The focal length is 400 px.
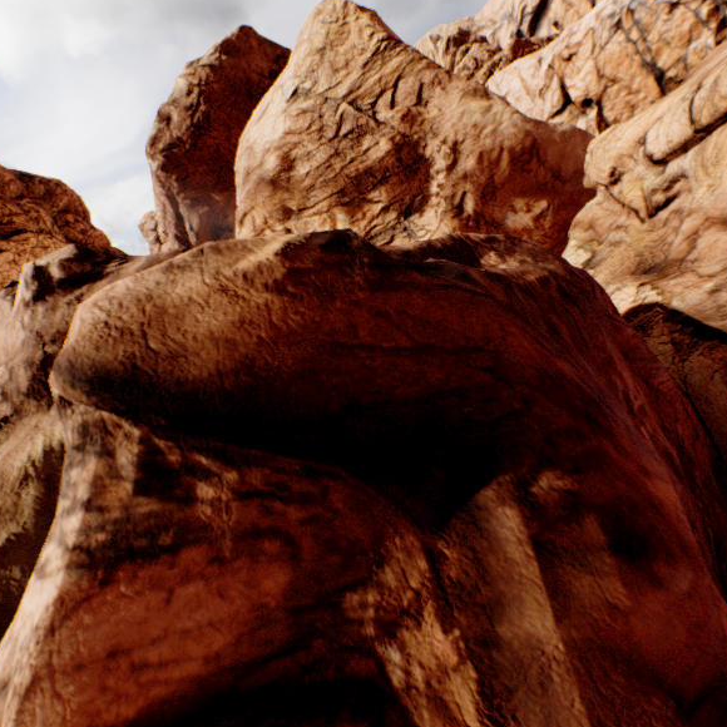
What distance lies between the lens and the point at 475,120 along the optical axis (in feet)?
90.4

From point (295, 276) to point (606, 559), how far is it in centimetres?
466

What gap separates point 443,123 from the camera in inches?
1132

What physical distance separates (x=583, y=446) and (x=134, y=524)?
5.29 meters

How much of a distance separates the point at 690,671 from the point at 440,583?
2451 mm

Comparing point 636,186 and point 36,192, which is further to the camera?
point 36,192

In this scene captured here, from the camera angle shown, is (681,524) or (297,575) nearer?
(297,575)

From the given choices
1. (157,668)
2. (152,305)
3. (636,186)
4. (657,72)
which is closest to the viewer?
(157,668)

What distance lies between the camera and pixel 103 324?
15.5 ft

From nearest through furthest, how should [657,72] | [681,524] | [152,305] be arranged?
[152,305] < [681,524] < [657,72]

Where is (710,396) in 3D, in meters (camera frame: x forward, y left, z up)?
(11.91, -10.33, -0.98)

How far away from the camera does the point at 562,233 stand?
2817cm

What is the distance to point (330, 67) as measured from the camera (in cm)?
3189

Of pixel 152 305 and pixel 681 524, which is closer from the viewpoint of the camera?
pixel 152 305

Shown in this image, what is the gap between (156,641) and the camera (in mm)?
3495

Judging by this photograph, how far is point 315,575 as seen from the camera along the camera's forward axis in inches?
164

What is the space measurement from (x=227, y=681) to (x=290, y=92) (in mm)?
38831

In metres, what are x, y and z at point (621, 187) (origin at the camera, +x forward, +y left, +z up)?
(19.24, -12.38, 8.47)

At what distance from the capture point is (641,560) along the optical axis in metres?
4.38

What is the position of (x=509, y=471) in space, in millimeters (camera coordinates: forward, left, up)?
(4745, -1733, -1281)

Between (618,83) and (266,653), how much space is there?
176 ft

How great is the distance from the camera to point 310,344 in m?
4.64

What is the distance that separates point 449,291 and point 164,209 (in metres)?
55.0
